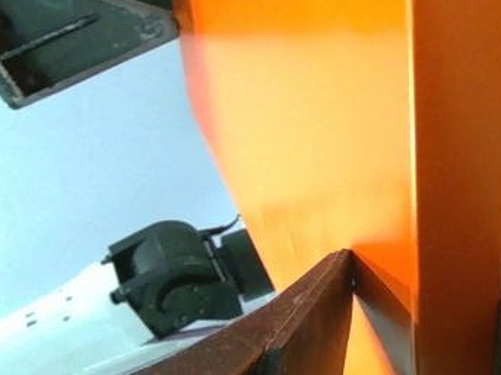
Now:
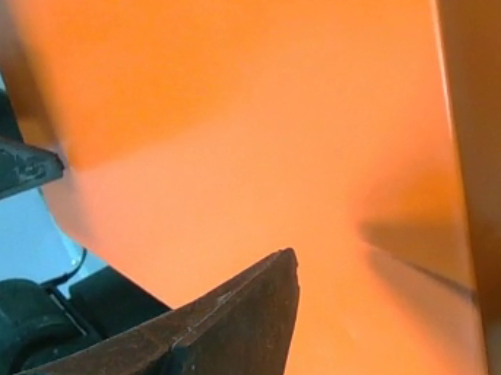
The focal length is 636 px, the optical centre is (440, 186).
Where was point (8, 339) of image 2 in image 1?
[158, 269]
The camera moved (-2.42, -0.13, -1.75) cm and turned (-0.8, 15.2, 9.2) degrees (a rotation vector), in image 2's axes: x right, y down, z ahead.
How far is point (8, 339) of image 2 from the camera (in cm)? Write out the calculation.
Same point in image 1: (158, 269)
Lens distortion: too large to triangulate
Depth by eye: about 43.6 cm
